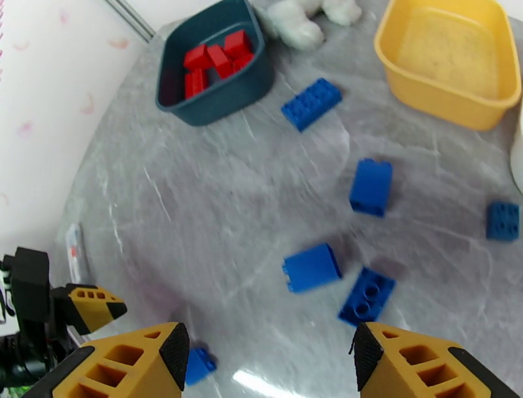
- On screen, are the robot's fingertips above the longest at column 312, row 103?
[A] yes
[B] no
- [B] no
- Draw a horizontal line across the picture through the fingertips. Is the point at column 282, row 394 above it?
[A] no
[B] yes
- [A] no
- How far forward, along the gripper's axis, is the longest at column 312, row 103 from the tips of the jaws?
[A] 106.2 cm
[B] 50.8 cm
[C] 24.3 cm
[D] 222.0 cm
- [C] 24.3 cm
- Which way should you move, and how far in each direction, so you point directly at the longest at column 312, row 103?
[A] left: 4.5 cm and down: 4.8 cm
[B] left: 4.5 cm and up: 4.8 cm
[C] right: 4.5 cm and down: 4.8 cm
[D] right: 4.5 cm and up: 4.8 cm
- [D] right: 4.5 cm and up: 4.8 cm
